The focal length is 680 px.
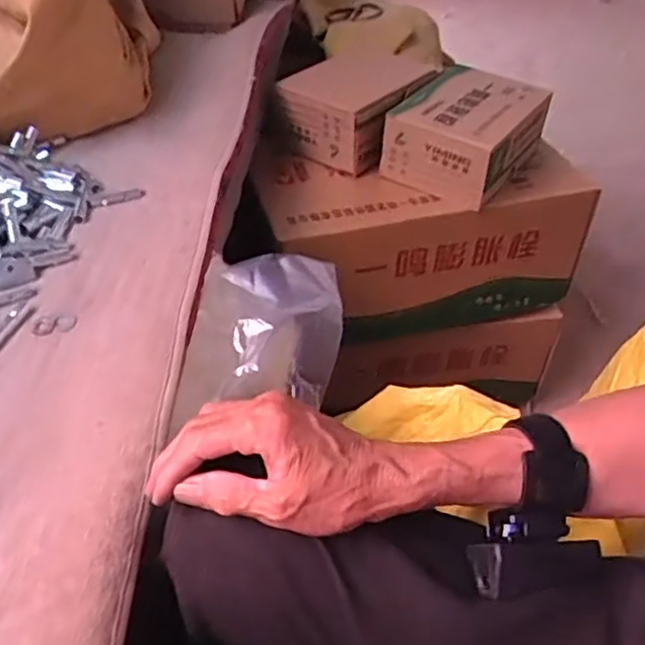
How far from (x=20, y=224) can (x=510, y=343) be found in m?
0.61

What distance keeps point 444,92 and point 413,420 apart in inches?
15.01

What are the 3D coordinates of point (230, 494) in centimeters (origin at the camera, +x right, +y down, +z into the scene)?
(-4.8, 8.9, 35.3)

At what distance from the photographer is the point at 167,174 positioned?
624 millimetres

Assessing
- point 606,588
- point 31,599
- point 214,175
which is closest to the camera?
point 31,599

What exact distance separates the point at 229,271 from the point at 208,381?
11.3 centimetres

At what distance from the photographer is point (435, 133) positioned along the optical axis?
0.72 meters

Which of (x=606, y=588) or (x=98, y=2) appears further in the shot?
(x=98, y=2)

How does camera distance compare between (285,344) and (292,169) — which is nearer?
(285,344)

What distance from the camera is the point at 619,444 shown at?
1.202 feet

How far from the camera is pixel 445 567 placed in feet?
1.26

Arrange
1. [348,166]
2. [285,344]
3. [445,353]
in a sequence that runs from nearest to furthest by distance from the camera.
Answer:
[285,344] → [348,166] → [445,353]

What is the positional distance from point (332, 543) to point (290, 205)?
0.45 metres

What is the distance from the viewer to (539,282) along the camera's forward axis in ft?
2.75

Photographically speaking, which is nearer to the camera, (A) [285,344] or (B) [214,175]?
(A) [285,344]

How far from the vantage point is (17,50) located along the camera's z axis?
574 millimetres

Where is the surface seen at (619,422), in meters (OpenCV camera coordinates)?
(0.163, 0.055, 0.374)

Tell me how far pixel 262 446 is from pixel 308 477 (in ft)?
0.09

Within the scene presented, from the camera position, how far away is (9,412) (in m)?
0.43

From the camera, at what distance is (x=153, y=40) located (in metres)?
0.75

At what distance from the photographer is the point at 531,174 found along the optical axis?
0.79 m

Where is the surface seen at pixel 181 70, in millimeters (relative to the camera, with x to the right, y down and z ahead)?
(-155, -277, 751)

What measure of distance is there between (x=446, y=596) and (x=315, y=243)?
41.9 centimetres
